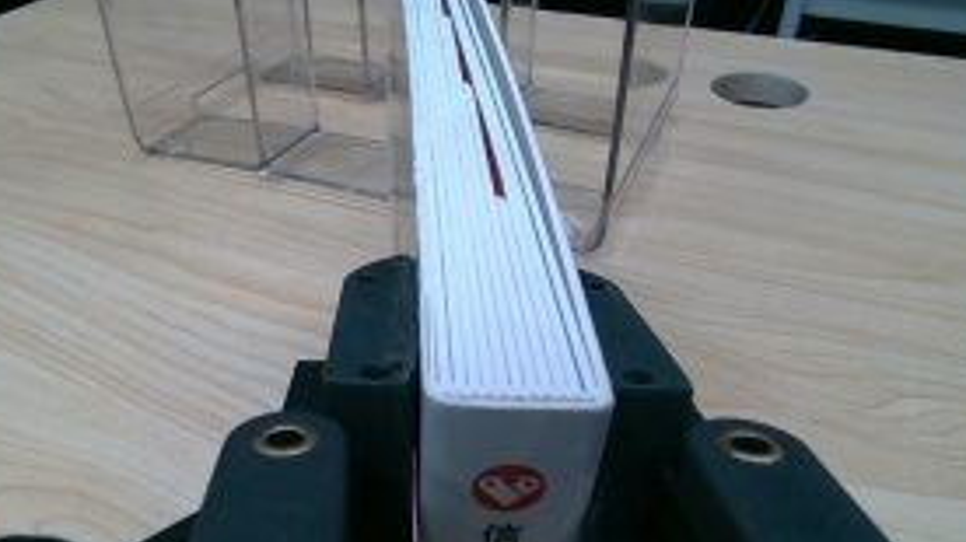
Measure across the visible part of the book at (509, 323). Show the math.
Actual size ≈ 1.7 cm
Endpoints: (421, 326), (589, 321)
Size in pixels = √((589 − 421)² + (326 − 321)²) = 168 px
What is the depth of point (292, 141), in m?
0.361
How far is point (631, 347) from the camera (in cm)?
8.3
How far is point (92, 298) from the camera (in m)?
0.292
